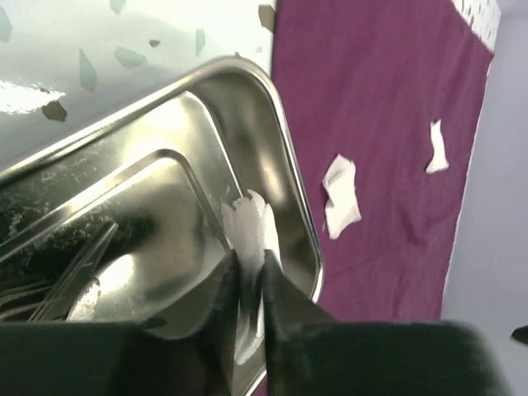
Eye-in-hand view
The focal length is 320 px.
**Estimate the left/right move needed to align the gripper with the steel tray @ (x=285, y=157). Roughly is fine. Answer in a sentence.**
To be in line with the steel tray @ (x=285, y=157), the fingertips should slide 16 millimetres right.

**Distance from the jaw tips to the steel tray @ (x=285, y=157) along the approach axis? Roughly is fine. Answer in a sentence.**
Counting only the direction the gripper points, the steel tray @ (x=285, y=157) is ahead of the jaw tips by 41 millimetres.

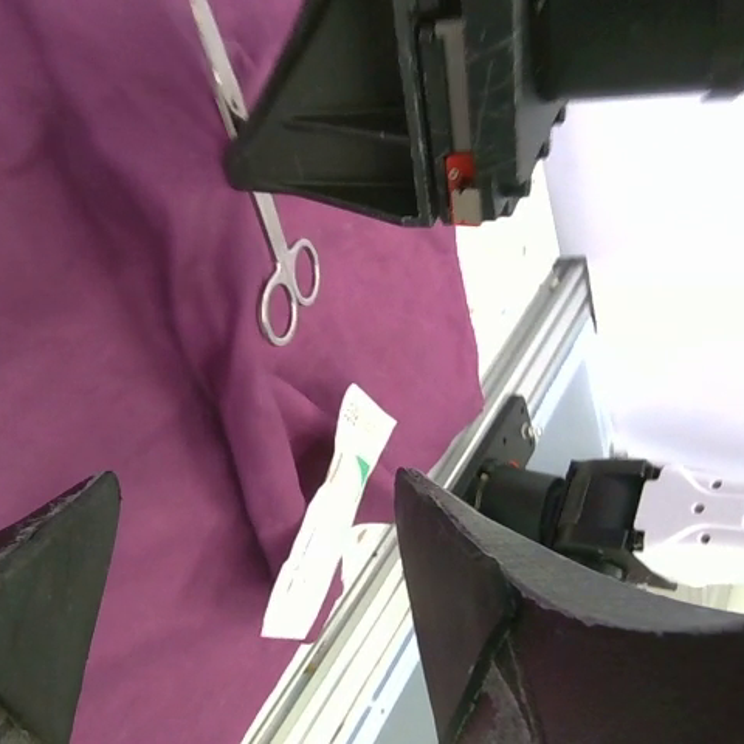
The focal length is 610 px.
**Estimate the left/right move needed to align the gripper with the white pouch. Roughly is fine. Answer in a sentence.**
To be in line with the white pouch, the fingertips should slide 29 millimetres right.

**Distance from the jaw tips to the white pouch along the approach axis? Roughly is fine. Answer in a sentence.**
Counting only the direction the gripper points, the white pouch is ahead of the jaw tips by 75 millimetres.

